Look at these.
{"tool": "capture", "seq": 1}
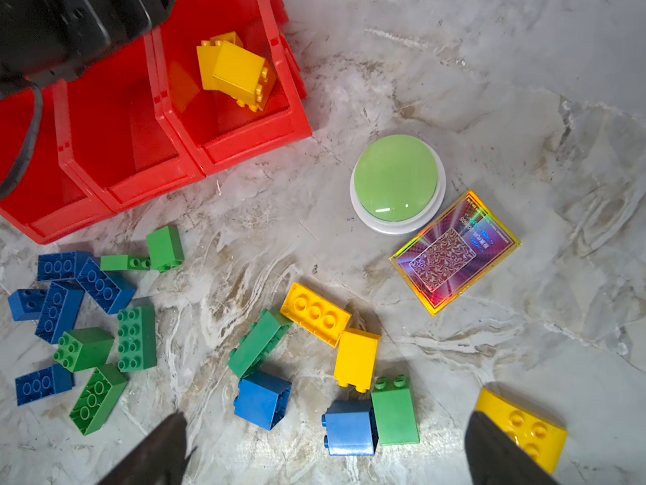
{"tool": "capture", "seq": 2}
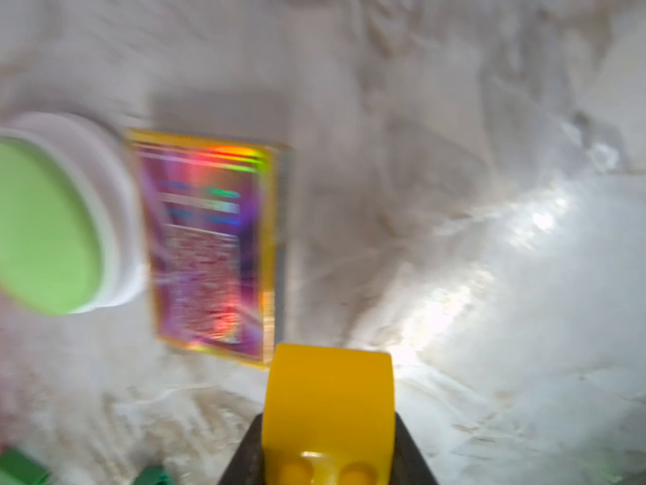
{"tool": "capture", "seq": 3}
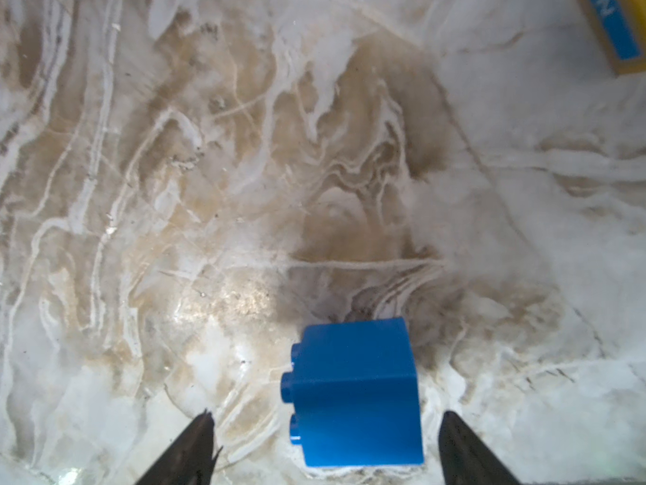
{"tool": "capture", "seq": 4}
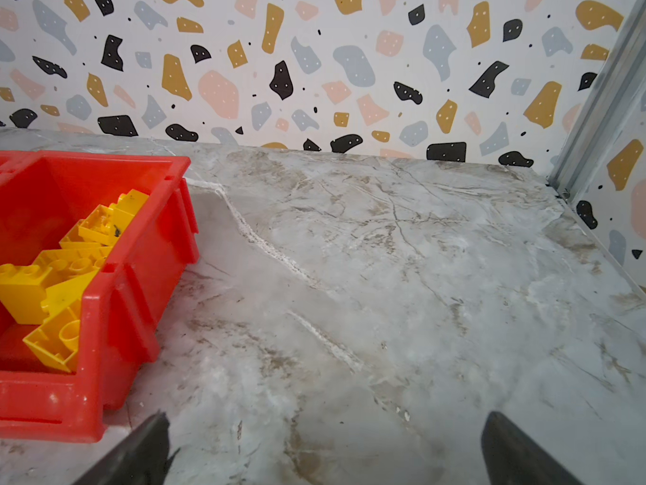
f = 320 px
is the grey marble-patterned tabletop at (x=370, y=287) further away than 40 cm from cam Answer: No.
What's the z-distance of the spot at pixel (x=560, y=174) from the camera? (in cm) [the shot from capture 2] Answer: 10.2
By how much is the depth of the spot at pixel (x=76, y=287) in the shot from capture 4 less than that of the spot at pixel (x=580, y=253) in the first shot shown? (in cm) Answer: 4.9
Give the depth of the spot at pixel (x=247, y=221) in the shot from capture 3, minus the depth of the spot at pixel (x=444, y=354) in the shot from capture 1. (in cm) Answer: -15.7
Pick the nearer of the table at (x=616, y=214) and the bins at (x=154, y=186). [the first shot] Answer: table
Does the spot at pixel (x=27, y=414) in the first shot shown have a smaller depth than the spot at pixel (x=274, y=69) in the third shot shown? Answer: No.
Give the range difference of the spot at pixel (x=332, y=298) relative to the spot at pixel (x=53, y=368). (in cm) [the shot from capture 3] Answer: -2.6
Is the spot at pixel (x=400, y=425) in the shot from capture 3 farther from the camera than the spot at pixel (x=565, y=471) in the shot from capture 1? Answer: No.
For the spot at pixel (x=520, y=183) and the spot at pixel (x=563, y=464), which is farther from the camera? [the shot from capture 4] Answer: spot at pixel (x=520, y=183)
